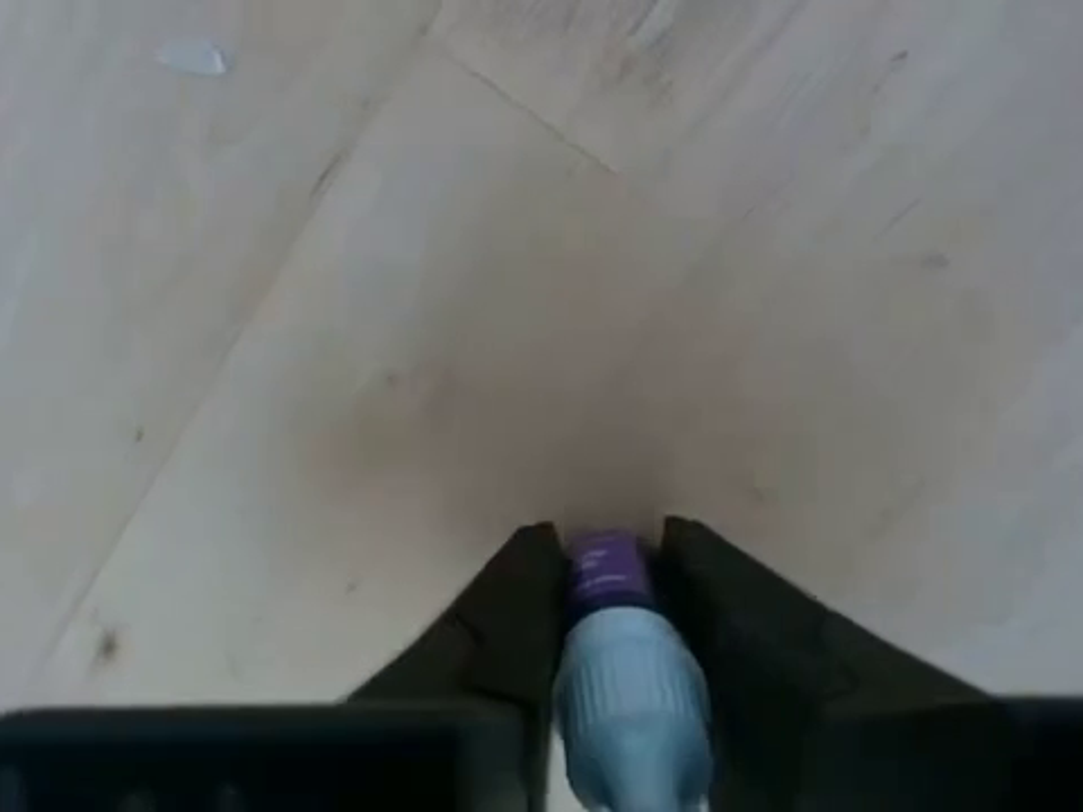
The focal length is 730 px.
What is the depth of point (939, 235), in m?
0.097
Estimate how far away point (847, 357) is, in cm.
10.2
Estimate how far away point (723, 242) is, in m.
0.099
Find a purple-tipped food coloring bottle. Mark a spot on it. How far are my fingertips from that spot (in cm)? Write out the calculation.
Where the fingertips would meet: at (601, 541), depth ≈ 11.0 cm
Purple-tipped food coloring bottle: at (612, 655), depth ≈ 6.9 cm
Forward = object depth − fingertip depth = 6.9 − 11.0 = -4.1 cm
Right of the fingertips ≈ -0.3 cm
Down from the fingertips ≈ 0.4 cm
Distance = √(forward² + right² + down²) = √((-4.1)² + (-0.3)² + 0.4²) = 4.1 cm
